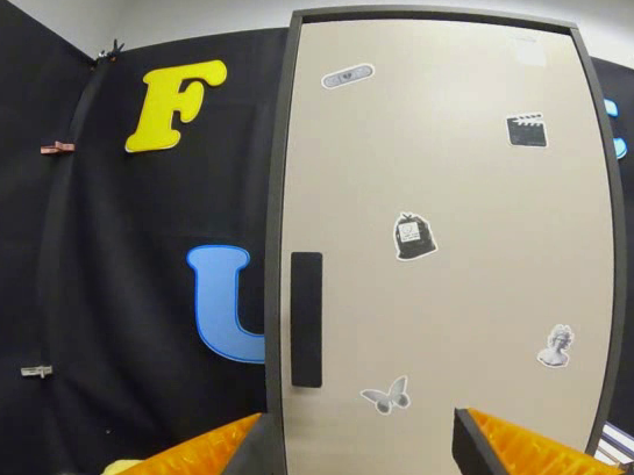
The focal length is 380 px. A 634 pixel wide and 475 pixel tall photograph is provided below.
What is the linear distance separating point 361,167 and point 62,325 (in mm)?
948

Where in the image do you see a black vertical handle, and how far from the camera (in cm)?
(306, 321), 35.2 cm

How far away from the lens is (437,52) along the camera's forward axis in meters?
0.375

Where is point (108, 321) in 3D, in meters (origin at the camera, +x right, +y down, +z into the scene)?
(-0.552, 0.238, 0.871)

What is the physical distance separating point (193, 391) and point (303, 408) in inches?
23.89

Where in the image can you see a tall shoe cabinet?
[443, 112]

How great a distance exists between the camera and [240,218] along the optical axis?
34.02 inches

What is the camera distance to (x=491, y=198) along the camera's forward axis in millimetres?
347

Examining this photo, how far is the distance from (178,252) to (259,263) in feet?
0.678

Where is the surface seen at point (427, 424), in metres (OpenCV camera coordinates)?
(0.108, 0.220, 0.334)

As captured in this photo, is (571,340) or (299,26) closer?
(571,340)

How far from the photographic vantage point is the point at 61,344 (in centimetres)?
83.2

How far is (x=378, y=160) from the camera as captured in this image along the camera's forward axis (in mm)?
373

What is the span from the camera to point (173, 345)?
0.851 m

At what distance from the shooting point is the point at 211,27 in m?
0.986

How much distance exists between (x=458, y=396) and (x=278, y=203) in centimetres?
28.9

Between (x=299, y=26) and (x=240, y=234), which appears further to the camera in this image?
(x=240, y=234)

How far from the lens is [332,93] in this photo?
39.2 centimetres

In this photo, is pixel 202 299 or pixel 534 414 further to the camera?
pixel 202 299
